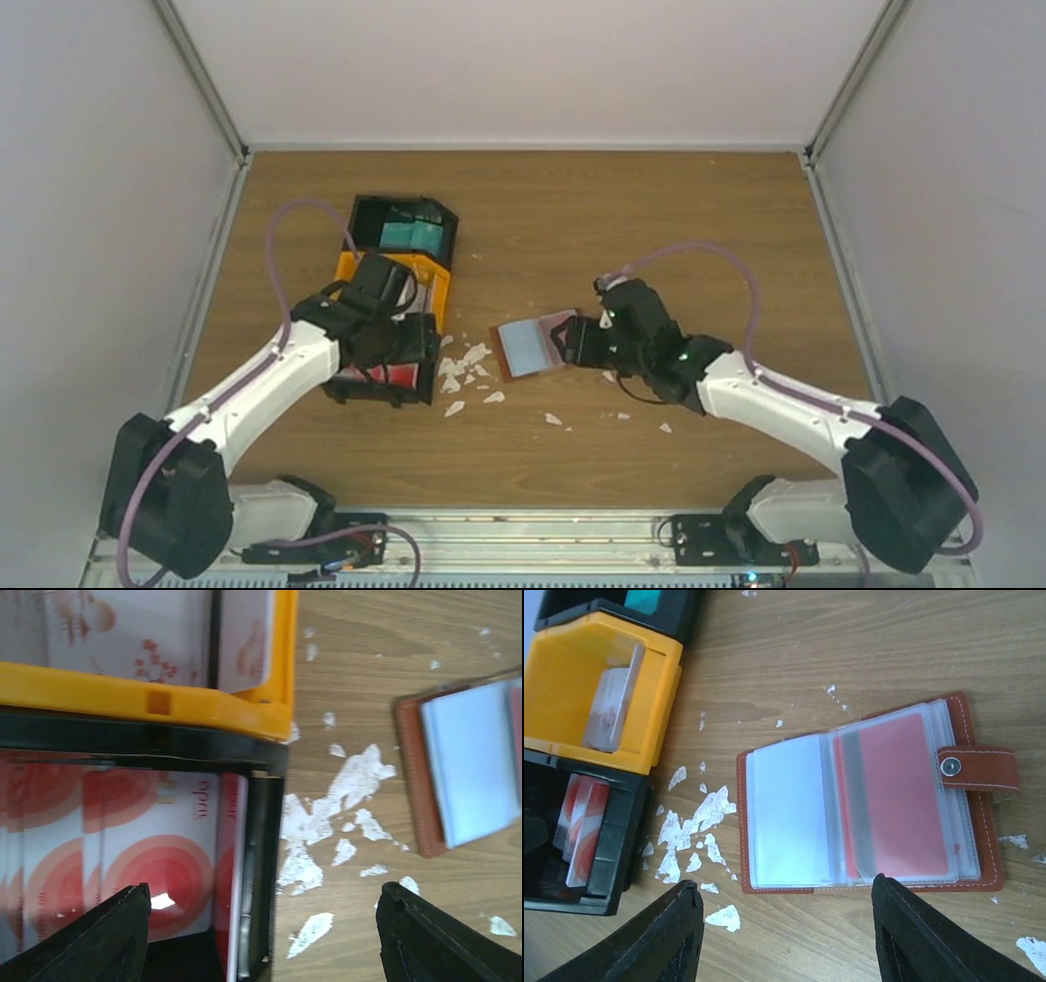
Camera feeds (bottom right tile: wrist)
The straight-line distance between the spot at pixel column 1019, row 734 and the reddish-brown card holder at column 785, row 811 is 135 mm.
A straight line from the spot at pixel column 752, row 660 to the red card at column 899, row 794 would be 168 mm long.
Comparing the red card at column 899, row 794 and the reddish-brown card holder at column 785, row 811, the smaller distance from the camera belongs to the red card.
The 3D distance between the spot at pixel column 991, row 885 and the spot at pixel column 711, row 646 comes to 284 mm.
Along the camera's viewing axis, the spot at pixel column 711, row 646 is 296 mm out.
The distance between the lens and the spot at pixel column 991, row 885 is 149 mm.
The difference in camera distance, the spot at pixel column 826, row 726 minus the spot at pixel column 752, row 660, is -48 mm.
